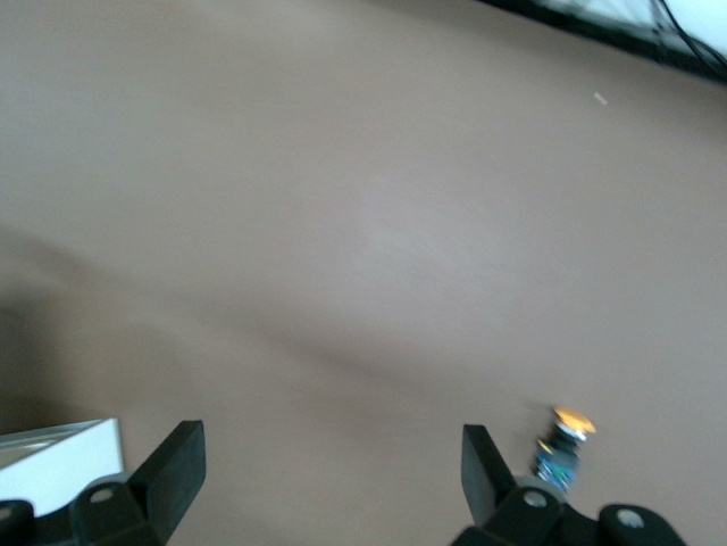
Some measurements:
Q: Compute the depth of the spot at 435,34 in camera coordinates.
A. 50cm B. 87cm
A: A
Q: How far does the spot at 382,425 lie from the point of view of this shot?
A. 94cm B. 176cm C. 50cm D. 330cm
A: C
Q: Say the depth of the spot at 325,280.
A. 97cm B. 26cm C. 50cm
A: C
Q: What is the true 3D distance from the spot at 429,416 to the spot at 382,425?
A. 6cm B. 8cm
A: A
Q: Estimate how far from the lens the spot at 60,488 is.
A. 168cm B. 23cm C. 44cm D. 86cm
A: C
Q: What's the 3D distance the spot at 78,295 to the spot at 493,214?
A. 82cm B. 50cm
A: B
